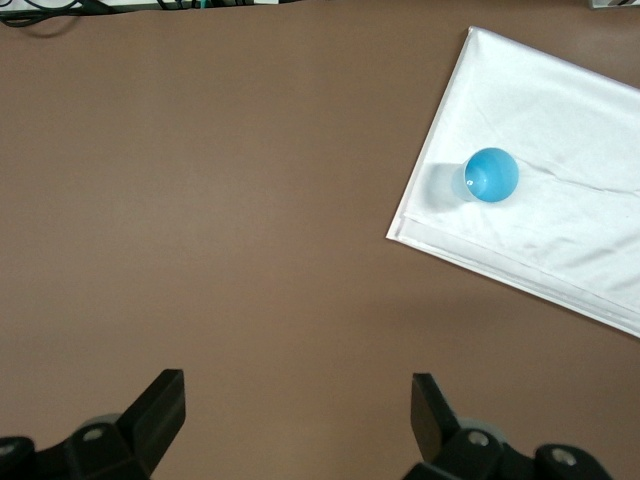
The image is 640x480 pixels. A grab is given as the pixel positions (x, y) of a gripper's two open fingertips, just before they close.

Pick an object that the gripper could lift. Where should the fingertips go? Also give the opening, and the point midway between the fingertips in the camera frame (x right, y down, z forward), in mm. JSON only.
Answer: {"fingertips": [[477, 147], [497, 206]], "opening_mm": 90, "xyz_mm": [236, -97, 555]}

